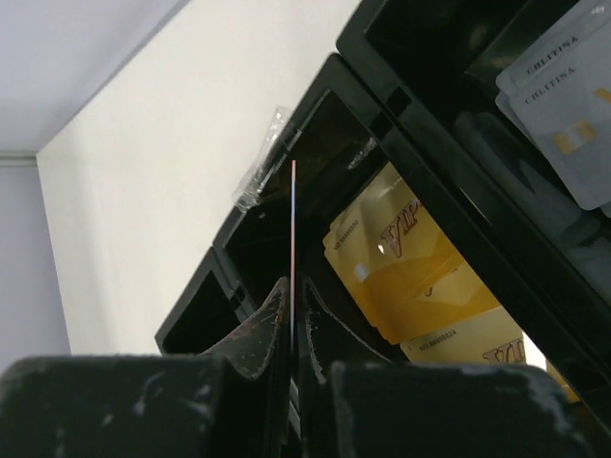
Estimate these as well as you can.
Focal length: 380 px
By what amount is the thin card at 292,220 deeper than pixel 531,58? Depth-wise, the thin card at 292,220 exceeds pixel 531,58 by 0.053 m.
Camera distance of the tray at 382,128? Along the camera's viewing axis, the tray at 382,128 is 0.124 m out.
Can you measure the thin card at 292,220 to the tray at 382,128? The vector from the thin card at 292,220 to the tray at 382,128 has a length of 0.087 m.
